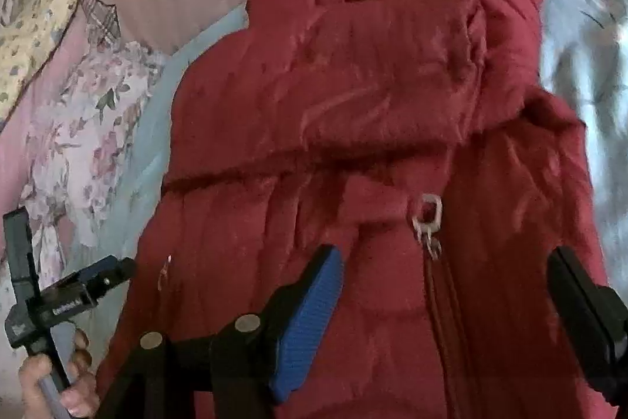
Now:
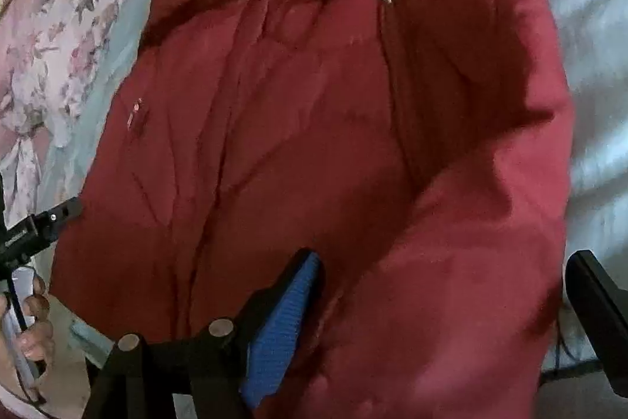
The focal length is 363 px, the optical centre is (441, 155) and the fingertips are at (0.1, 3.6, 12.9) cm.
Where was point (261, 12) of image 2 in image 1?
[291, 213]
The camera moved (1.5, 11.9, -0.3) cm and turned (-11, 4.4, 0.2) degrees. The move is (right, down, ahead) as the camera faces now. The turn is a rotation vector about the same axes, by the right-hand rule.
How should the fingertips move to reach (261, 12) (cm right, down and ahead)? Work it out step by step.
In image 1: (291, 213)
Lens distortion: too large to triangulate
Estimated depth: about 26.8 cm
Right of the camera: about -15.5 cm
Down from the camera: about -12.4 cm
Offset = (right, down, depth) - fingertips = (-15.5, -12.4, 26.8) - (0.1, 3.6, 12.9) = (-15.6, -16.0, 13.9) cm
Would the fingertips close on that exact spot? no
